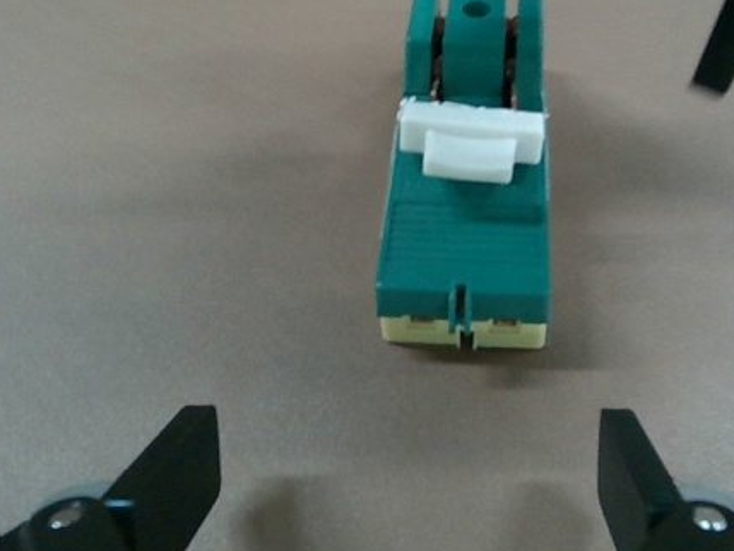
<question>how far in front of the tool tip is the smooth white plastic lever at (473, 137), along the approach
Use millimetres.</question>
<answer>14</answer>
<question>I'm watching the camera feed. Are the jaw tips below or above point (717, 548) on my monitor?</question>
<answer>above</answer>
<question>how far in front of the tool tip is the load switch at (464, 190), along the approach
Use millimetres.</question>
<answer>20</answer>
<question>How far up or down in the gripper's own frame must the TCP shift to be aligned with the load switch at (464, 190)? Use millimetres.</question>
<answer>62 up</answer>
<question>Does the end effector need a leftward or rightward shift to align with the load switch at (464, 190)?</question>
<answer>right</answer>
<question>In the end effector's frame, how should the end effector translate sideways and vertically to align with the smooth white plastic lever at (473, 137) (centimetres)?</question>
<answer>1.6 to the right; 7.7 up</answer>
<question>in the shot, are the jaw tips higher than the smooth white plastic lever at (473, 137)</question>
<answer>no</answer>
